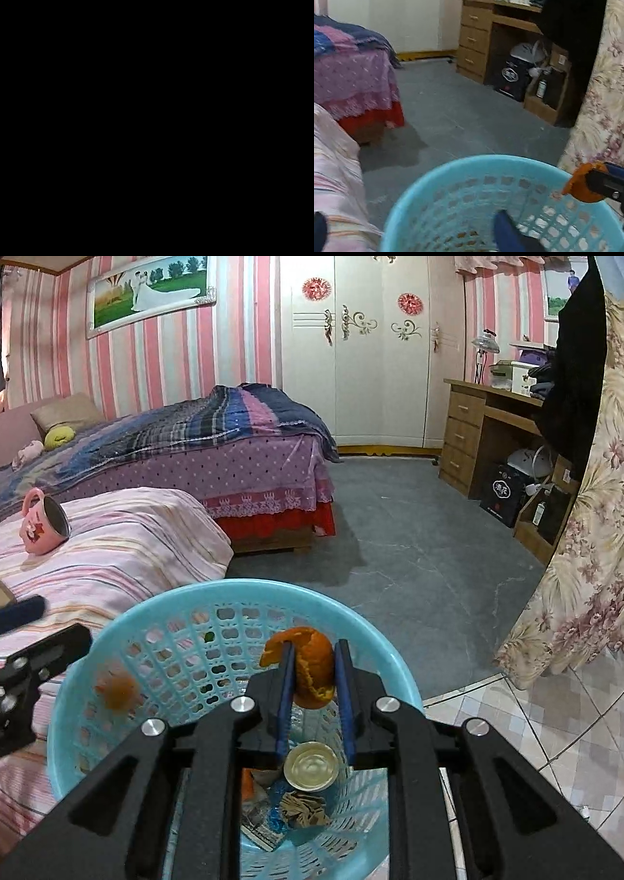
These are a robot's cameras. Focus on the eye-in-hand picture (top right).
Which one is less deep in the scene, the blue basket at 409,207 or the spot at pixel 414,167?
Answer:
the blue basket at 409,207
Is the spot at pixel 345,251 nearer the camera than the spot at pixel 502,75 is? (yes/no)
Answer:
yes
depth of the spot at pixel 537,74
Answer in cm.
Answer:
roughly 171 cm
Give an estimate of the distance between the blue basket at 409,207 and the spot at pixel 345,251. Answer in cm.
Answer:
roughly 7 cm
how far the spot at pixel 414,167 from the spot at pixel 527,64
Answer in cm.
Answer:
roughly 124 cm
